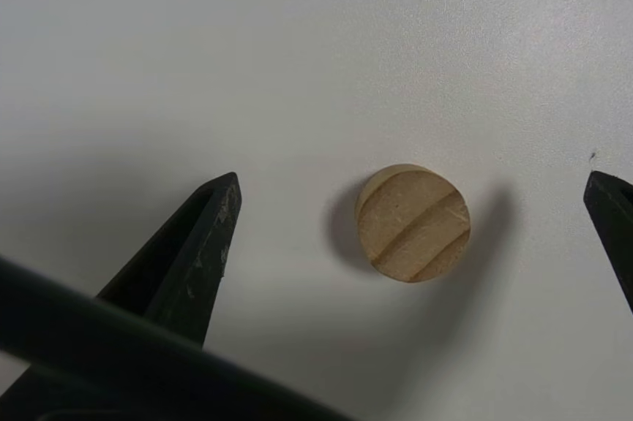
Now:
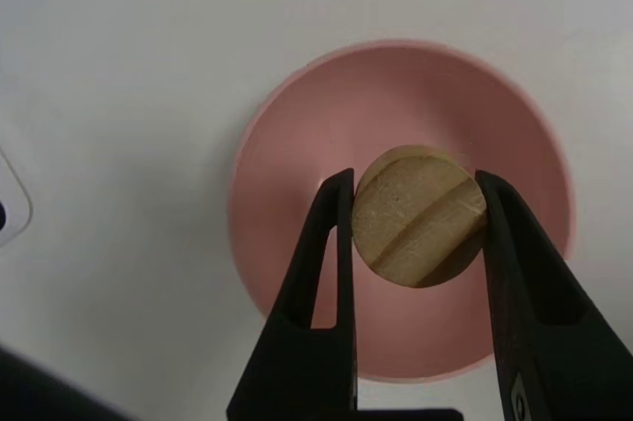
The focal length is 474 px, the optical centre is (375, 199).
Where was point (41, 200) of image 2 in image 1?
out of view
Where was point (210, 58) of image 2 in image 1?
out of view
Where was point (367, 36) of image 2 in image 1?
out of view
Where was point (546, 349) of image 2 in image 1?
on the gripper
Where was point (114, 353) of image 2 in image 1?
out of view
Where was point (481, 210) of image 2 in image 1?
on the gripper
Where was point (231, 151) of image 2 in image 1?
out of view
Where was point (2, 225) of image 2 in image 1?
out of view
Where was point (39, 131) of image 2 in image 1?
out of view
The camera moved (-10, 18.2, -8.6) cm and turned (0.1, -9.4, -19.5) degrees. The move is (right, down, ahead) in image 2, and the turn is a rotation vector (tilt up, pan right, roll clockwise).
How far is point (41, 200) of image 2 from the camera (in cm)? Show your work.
Same point in image 1: out of view, so can't triangulate
Depth ≈ 30.7 cm
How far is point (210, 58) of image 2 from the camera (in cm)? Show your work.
Same point in image 1: out of view, so can't triangulate
Depth ≈ 27.8 cm
